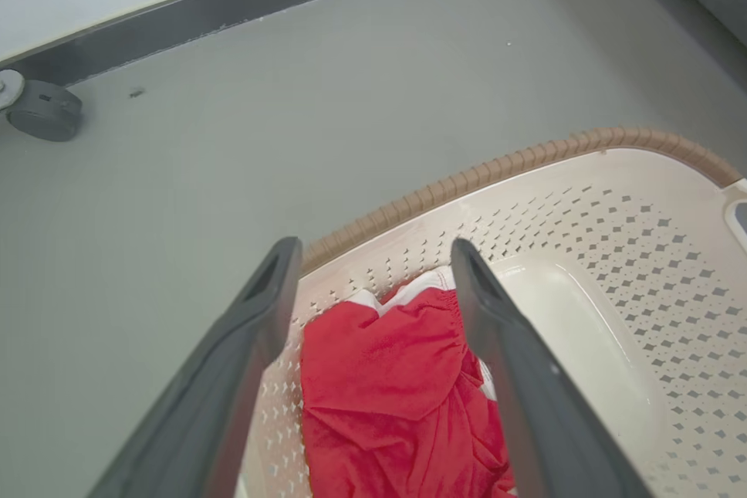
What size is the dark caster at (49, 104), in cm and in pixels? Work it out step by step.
True size ≈ 6.0 cm
Edge pixels: (36, 136), (58, 85)
Size in the image = √((58 − 36)² + (136 − 85)²) = 56 px
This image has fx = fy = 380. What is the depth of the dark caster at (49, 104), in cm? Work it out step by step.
Depth = focal length × true size / size in the image = 380 × 6.0 / 56 = 40.7 cm
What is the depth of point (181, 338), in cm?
34.4
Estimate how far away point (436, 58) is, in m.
0.433
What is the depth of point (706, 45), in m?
0.418
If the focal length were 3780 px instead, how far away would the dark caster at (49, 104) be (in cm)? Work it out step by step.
Depth = focal length × true size / size in the image = 3780 × 6.0 / 56 = 405.0 cm
